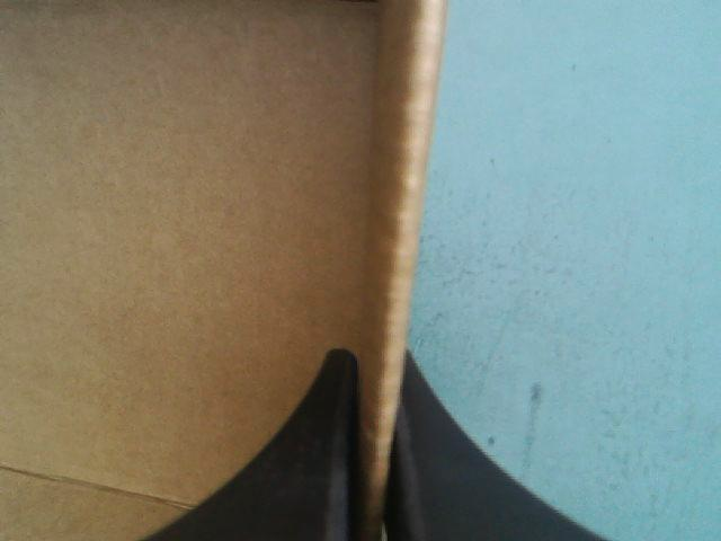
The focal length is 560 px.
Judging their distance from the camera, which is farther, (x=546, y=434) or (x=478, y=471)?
(x=546, y=434)

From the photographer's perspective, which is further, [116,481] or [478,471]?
[116,481]

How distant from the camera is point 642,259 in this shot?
13.51 inches

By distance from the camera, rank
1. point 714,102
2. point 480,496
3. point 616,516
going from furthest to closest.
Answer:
1. point 714,102
2. point 616,516
3. point 480,496

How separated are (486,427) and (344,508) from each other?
276 mm

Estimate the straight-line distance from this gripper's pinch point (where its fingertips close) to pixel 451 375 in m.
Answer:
0.217

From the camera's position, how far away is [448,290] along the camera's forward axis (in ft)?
1.121

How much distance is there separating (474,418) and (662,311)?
5.11 inches

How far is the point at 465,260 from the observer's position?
0.346m

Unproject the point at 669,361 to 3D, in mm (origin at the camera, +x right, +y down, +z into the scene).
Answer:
(180, 68, 327)

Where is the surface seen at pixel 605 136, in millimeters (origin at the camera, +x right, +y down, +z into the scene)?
(161, -70, 366)

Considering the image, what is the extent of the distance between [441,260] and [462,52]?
150mm

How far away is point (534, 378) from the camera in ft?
1.071

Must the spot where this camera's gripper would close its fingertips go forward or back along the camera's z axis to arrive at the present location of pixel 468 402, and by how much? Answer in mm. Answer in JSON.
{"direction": "forward", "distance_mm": 202}

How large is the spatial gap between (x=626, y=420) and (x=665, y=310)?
0.070 metres

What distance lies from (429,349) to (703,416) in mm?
158

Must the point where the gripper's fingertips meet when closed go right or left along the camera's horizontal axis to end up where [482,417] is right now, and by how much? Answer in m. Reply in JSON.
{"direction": "right", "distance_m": 0.070}

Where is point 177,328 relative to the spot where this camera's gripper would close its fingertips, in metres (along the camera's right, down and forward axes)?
(-0.058, -0.006, 0.052)

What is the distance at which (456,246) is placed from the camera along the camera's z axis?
0.349m

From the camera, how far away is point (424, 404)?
94mm

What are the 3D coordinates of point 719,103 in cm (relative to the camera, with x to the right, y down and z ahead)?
(23.7, -9.3, 37.1)

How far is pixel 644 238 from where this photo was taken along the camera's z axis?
34.7cm

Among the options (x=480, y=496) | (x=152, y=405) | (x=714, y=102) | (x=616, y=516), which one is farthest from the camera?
(x=714, y=102)

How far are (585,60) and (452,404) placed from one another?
0.812 ft

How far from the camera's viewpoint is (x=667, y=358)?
0.327 m

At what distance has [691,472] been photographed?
31.2 centimetres

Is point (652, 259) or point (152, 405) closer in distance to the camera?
point (152, 405)
